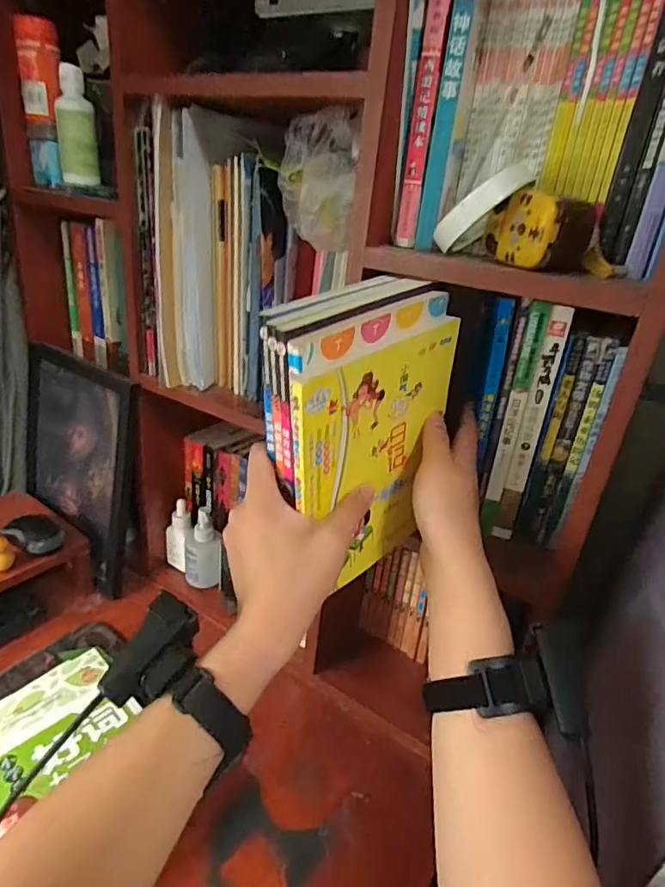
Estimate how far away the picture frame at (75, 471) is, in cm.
77.1
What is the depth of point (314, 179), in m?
0.44
